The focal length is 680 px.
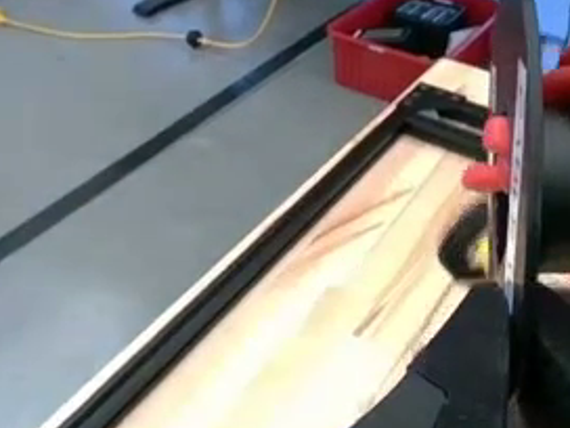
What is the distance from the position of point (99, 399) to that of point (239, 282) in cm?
14.0

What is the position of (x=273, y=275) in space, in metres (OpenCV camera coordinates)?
(-0.007, 0.053, 0.600)

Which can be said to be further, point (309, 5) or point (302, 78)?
point (309, 5)

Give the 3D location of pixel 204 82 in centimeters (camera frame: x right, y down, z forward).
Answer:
(-26.4, -45.5, 245.0)

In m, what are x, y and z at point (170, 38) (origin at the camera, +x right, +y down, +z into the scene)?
(-0.417, -0.668, 2.716)

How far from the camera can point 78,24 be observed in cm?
282.6

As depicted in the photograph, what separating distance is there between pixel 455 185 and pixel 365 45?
1.646 metres

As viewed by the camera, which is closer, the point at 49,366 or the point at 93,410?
the point at 93,410

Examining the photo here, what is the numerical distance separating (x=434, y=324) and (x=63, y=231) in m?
1.523

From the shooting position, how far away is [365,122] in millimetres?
2216

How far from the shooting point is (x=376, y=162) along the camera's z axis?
71.3cm

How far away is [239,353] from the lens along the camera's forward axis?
541mm

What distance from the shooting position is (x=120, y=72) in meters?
2.533

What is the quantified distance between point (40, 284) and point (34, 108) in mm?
815

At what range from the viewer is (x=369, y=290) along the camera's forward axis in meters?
0.578

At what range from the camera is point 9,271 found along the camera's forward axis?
1814 millimetres

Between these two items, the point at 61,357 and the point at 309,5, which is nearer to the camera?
the point at 61,357

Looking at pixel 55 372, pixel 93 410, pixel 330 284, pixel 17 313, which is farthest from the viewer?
pixel 17 313

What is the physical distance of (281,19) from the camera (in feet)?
9.197

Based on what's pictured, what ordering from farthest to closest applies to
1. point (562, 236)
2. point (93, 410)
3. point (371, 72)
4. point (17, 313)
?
1. point (371, 72)
2. point (17, 313)
3. point (93, 410)
4. point (562, 236)

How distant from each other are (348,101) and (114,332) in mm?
1112

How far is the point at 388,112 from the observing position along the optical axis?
74.8 cm

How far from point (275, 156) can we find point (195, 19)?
0.988 metres
